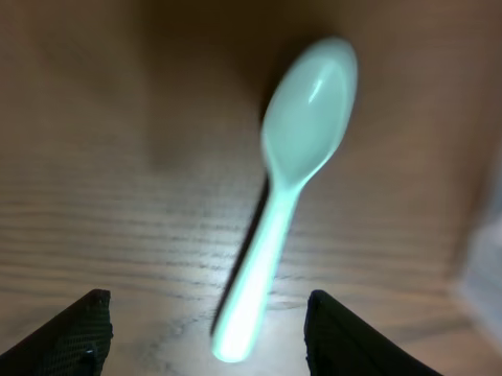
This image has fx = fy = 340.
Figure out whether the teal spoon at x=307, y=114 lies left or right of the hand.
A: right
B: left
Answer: A
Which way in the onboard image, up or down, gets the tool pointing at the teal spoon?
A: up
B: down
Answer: A
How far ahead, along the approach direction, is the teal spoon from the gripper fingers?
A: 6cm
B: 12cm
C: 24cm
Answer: A
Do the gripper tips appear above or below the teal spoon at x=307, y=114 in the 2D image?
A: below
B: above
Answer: A
